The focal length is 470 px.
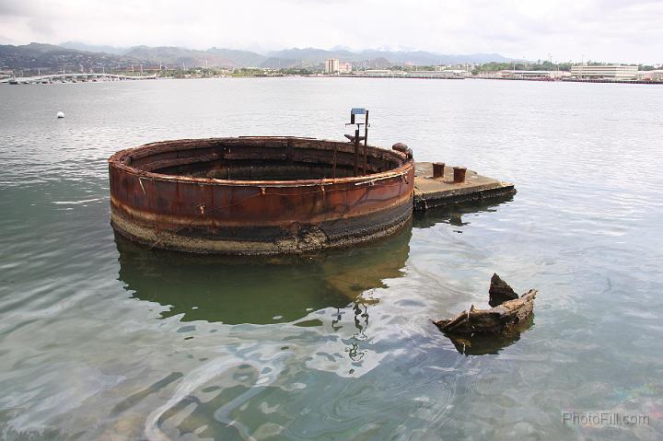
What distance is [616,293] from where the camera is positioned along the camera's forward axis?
34.7 ft

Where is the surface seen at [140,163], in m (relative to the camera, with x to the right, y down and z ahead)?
(-6.37, -1.90, 15.57)

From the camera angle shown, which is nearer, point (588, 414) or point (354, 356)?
point (588, 414)

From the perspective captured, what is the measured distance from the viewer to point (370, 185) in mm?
12461

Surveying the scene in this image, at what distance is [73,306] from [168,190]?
11.1ft

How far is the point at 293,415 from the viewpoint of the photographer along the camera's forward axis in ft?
21.4

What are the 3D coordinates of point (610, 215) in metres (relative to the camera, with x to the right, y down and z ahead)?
(10.15, -0.17, 16.95)

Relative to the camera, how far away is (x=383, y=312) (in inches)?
368

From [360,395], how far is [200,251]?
20.3 feet

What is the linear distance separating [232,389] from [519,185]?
1852 cm

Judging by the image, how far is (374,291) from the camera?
1038cm

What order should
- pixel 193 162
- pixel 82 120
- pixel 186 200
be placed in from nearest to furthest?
1. pixel 186 200
2. pixel 193 162
3. pixel 82 120

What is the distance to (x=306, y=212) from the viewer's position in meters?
11.6

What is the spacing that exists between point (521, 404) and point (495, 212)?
1136 cm

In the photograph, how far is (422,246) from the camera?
13.6m

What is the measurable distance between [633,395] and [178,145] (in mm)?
15331

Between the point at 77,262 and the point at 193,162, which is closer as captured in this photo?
the point at 77,262

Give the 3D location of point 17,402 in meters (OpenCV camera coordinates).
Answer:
(-4.47, 2.59, 6.63)

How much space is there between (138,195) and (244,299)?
14.2 feet

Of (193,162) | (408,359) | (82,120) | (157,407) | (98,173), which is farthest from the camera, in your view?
(82,120)

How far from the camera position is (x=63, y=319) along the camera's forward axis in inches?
345

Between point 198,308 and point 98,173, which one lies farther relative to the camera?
point 98,173

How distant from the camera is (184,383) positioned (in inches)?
277
